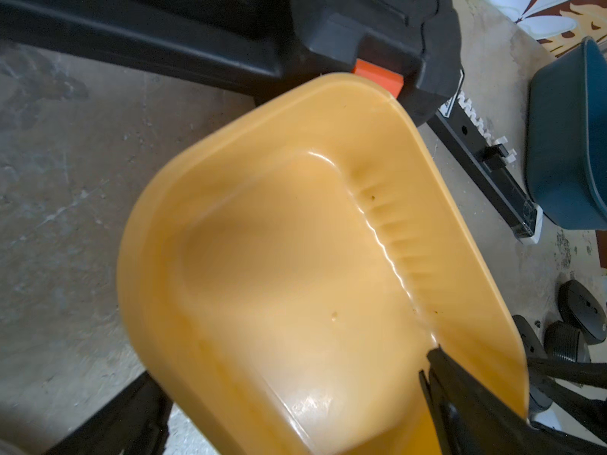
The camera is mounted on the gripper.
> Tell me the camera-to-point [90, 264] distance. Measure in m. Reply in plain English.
Depth: 0.126 m.
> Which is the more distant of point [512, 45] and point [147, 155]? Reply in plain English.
I'd go with point [512, 45].
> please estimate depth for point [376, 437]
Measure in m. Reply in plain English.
About 0.186 m from the camera.
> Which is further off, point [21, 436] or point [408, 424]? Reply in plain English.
Point [408, 424], by depth.
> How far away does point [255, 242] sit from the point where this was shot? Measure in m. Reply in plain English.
Estimated at 0.160 m.
